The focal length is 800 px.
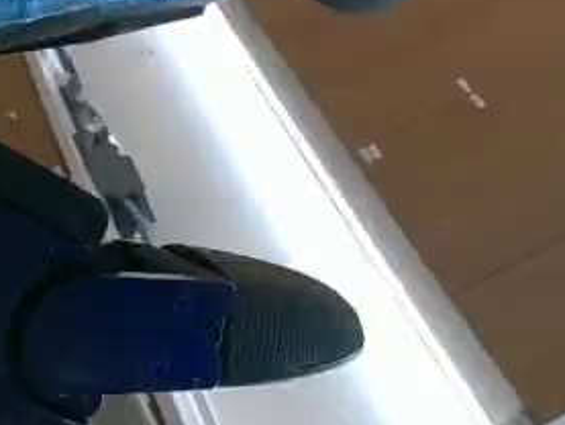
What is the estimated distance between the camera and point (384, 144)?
2.25m

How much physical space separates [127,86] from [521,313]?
1.48 m

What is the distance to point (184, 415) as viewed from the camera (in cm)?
190.5

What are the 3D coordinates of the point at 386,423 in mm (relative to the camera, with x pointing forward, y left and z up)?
(1956, -244, -495)

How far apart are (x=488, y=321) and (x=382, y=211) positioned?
0.40 metres

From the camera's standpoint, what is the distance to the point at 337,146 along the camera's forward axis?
2.31 meters

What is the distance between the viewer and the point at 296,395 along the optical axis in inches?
79.39

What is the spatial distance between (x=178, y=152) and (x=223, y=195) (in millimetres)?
232

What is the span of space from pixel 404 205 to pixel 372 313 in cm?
29.7

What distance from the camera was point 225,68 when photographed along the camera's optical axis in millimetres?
2689

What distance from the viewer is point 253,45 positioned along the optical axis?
255.1 cm

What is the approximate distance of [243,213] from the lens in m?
2.37

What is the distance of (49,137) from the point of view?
7.181ft

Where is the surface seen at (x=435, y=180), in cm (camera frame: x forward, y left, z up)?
(216.6, -40.9, 8.8)

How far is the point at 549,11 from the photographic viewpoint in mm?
2427

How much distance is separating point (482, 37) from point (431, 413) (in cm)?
112.5

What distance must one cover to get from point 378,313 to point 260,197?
1.733 feet

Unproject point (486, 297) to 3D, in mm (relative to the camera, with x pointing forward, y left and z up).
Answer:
(1980, -492, -201)
